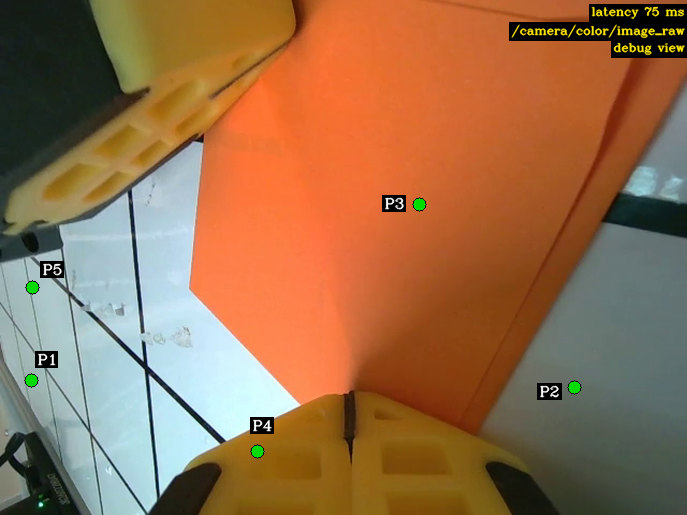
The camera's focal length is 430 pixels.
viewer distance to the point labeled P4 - 68 mm
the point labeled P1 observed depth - 394 mm
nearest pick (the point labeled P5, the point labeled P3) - the point labeled P3
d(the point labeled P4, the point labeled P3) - 49 mm
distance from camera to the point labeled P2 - 62 mm
